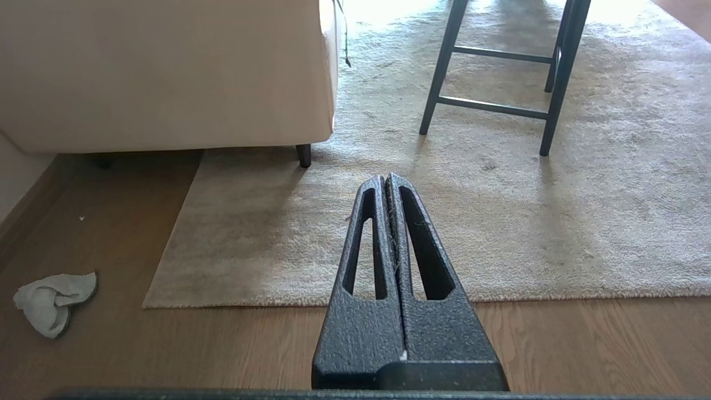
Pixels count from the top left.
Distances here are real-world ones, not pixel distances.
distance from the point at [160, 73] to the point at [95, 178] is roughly 0.540 meters
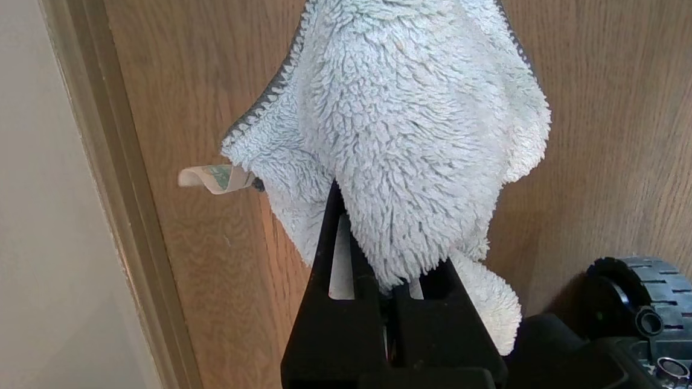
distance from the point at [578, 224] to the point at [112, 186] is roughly 0.562 meters
